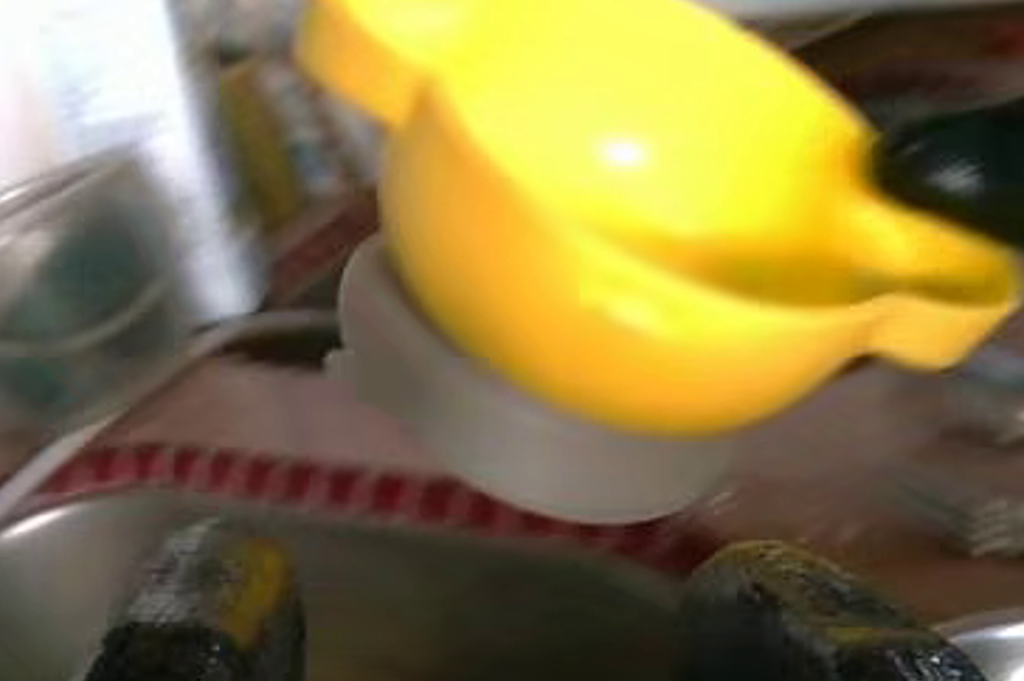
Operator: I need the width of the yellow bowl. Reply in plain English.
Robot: Around 0.140 m across.
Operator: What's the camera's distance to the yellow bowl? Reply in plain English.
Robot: It's 0.287 m away.
